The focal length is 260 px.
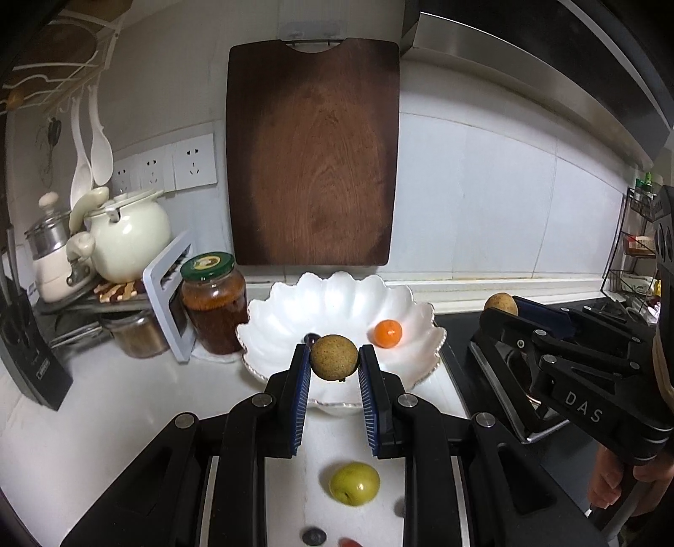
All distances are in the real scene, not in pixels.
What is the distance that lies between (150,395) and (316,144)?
0.45 metres

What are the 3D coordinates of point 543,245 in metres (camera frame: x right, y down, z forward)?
(0.508, -0.099, 0.472)

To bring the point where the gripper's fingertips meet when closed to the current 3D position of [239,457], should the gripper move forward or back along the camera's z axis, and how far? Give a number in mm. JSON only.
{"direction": "back", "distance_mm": 82}

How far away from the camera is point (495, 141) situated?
0.36m

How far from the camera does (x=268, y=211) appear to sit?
0.39 meters

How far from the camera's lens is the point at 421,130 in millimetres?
359

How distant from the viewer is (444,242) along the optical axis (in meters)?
0.47

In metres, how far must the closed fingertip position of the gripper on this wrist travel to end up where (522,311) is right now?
0.13

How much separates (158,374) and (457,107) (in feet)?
2.20

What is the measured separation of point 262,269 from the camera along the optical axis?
1.570 feet

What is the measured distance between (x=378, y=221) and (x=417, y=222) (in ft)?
0.29

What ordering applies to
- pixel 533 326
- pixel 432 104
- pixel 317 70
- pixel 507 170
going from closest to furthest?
pixel 533 326
pixel 317 70
pixel 432 104
pixel 507 170

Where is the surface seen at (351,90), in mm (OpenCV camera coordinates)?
(26, -289, 304)

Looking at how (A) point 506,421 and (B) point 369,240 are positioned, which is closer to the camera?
(A) point 506,421

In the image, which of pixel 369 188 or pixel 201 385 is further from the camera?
pixel 369 188

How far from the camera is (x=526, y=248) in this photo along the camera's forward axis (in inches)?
18.72

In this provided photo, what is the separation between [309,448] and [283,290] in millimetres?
258

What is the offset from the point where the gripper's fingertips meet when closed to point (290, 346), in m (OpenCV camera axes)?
(-0.068, 0.059, 0.258)

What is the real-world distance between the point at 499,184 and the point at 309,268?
412 mm

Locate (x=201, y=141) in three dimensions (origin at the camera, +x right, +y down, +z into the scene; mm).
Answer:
(-223, -243, 345)

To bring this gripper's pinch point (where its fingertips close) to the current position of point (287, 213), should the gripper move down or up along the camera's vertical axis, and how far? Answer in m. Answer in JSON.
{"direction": "up", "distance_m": 0.150}

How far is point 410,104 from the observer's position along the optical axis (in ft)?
1.10

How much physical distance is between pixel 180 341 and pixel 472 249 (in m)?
0.55

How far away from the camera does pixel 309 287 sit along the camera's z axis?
45.7 cm

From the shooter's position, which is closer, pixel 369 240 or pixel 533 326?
pixel 533 326

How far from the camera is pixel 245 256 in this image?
0.43 metres

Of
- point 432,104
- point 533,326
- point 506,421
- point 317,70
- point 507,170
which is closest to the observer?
point 533,326
